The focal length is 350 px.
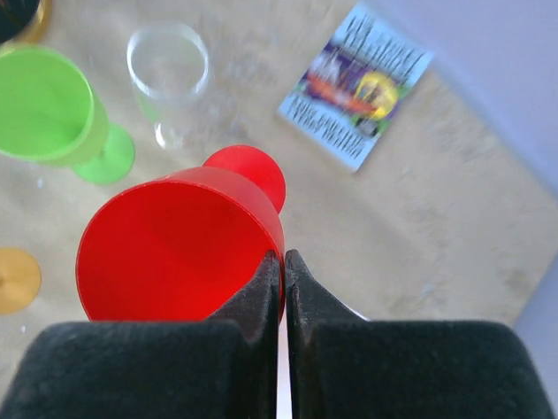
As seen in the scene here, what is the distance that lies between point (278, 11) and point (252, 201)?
1.395 ft

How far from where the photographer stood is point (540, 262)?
1.753ft

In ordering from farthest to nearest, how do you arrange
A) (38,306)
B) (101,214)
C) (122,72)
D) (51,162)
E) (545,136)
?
(545,136), (122,72), (38,306), (51,162), (101,214)

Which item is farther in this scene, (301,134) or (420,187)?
(420,187)

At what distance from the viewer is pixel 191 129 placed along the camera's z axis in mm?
439

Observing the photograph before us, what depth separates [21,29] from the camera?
1.277 ft

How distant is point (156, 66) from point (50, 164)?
11.4cm

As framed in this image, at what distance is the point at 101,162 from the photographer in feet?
1.349

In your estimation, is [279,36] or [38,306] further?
[279,36]

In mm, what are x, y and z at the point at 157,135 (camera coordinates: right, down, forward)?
(-149, -92, 431)

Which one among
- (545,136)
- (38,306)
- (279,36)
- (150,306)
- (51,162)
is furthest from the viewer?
(545,136)

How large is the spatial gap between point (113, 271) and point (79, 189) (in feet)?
1.033

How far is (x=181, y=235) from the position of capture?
163 millimetres

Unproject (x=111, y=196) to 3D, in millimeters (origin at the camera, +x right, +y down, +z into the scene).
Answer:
(-200, -16, 416)

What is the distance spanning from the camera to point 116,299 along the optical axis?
0.146m

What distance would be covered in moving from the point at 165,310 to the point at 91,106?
0.596 ft

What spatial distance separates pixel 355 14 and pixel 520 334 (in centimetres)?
53.1

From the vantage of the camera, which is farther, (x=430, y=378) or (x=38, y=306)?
(x=38, y=306)

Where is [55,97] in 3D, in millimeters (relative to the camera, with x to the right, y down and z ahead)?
(-199, -99, 310)

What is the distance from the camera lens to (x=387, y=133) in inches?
19.42

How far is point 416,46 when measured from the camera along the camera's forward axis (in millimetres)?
511

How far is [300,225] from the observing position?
460 mm

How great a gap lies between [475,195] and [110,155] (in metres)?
0.509
